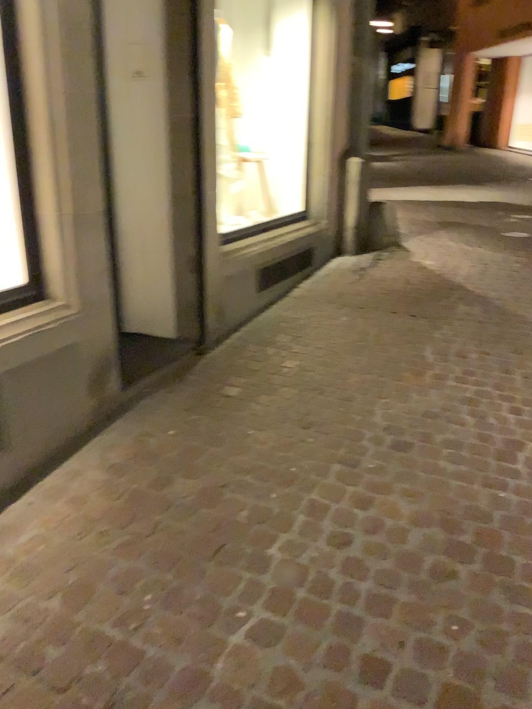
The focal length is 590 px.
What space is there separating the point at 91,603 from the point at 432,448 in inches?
56.4

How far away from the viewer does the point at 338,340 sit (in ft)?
11.4

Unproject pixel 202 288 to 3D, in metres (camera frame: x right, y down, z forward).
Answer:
(-0.35, -0.33, 3.34)

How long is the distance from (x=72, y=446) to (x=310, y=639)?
1.31 metres

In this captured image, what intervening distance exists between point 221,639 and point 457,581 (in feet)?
2.36

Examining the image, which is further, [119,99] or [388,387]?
[119,99]

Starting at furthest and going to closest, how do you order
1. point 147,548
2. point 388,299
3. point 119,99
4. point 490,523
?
1. point 388,299
2. point 119,99
3. point 490,523
4. point 147,548

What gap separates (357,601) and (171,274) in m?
2.10

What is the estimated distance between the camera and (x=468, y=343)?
134 inches

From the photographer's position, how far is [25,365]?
2.15m

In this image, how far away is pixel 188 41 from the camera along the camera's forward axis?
2912 millimetres

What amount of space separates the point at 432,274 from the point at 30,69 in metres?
3.45

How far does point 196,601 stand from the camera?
169 centimetres

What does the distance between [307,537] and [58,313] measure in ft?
4.17

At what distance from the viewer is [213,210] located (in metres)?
3.28

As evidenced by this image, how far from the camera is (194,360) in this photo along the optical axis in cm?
318

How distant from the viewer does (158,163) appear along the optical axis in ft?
10.3

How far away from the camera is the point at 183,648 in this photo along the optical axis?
1537 mm

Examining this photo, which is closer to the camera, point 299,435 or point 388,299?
point 299,435

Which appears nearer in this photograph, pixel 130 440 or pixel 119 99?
pixel 130 440

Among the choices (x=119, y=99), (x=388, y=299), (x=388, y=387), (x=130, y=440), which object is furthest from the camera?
(x=388, y=299)

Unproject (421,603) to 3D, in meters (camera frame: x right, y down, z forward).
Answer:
(0.45, 0.73, 1.68)

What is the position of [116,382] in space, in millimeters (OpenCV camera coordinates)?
(-691, 165, 2738)
